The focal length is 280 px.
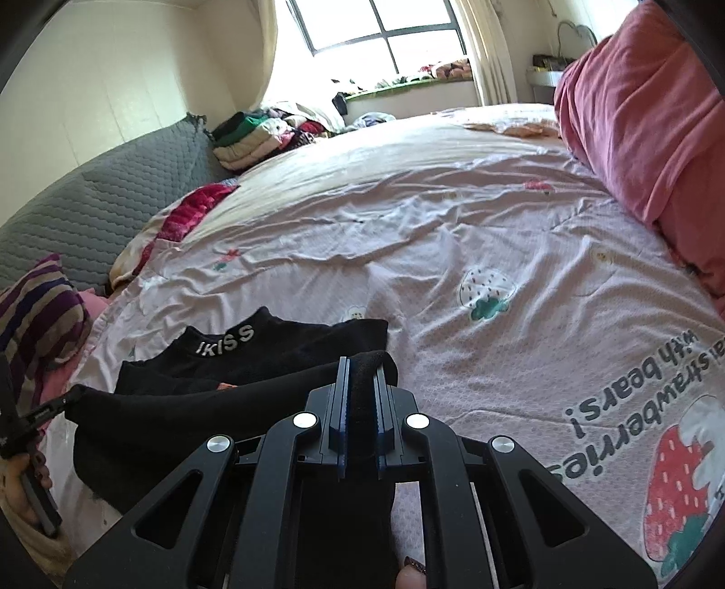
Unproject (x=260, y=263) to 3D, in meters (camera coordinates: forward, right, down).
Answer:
(0.451, -0.170, -0.058)

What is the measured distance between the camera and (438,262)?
0.30 m

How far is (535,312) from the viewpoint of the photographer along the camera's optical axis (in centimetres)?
20.4

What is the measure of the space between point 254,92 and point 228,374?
2.94 metres

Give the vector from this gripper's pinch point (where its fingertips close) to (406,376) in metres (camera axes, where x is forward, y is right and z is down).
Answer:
(0.080, 0.035, 0.025)

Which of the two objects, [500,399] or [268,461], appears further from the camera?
[500,399]

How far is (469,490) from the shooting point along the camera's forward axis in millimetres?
49

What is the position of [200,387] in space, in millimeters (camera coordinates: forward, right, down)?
(250, -169, 96)

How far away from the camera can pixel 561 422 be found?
0.441 ft

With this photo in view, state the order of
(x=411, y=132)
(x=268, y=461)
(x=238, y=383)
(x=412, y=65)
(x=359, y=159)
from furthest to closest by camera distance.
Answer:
(x=412, y=65)
(x=411, y=132)
(x=359, y=159)
(x=238, y=383)
(x=268, y=461)

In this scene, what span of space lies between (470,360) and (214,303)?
38.0cm

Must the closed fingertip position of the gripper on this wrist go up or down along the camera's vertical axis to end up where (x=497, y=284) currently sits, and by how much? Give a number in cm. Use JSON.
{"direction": "up", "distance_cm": 4.9}

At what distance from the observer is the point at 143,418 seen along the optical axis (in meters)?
0.15

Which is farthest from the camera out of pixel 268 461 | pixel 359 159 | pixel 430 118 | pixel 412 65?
pixel 412 65

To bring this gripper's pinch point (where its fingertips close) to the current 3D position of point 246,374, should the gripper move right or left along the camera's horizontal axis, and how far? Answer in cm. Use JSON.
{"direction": "left", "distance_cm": 11.5}

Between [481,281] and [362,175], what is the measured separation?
49.8 cm

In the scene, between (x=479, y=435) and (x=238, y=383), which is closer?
(x=479, y=435)

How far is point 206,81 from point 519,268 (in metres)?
2.98

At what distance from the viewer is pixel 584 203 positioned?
0.30 m

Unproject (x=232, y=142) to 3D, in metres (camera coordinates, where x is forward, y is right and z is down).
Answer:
(1.577, -0.893, -1.084)

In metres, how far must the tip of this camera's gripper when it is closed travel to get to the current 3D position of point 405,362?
0.10

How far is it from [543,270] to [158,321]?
2.010 ft

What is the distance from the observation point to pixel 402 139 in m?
0.89

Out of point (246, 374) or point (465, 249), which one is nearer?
point (246, 374)

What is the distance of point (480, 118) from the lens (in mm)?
901

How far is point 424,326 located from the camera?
0.24 metres

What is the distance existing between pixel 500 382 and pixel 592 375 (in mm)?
76
